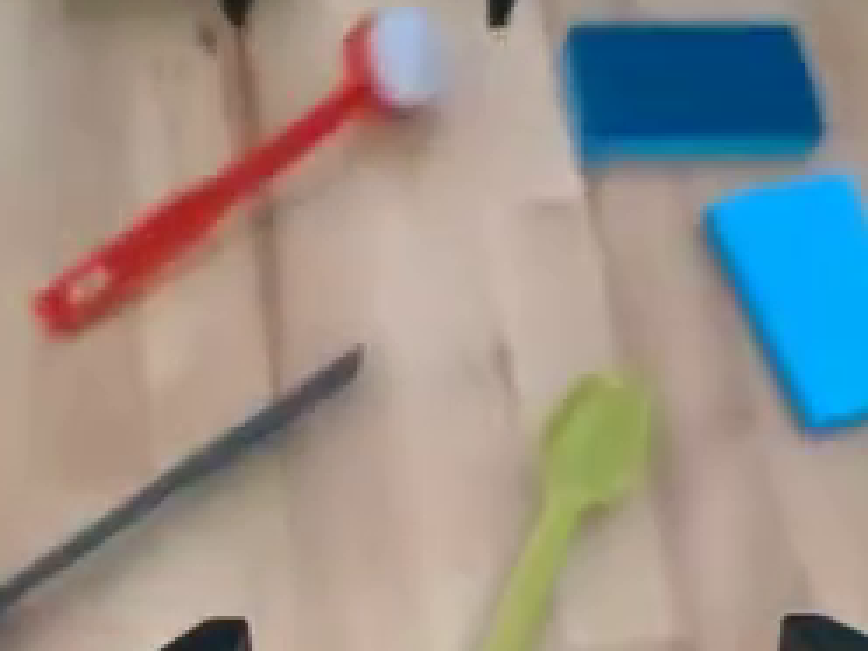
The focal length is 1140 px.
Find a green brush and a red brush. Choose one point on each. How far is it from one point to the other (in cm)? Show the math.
Green brush: at (603, 418), depth ≈ 39.8 cm
Red brush: at (393, 61), depth ≈ 46.0 cm
Offset across the image ≈ 16.7 cm
Depth offset = 46.0 - 39.8 = 6.2 cm
Straight-line distance = √(offset across the image² + depth offset²) = √(16.7² + 6.2²) = 17.8 cm
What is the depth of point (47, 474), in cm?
41.5
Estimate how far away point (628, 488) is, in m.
0.42
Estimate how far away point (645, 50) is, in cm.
49.3
